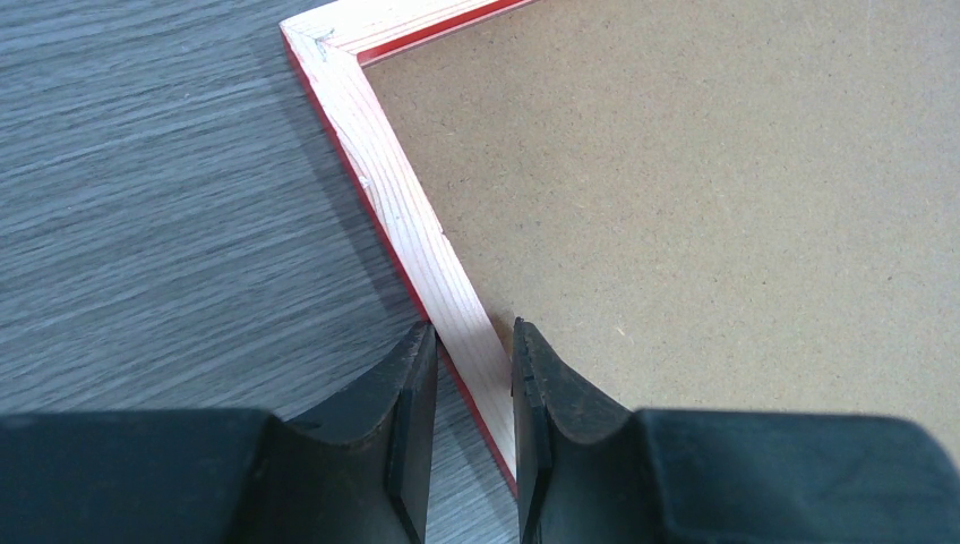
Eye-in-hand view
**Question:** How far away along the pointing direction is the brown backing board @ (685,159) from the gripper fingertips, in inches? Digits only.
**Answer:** 2.4

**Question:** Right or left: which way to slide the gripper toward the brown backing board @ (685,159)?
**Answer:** right

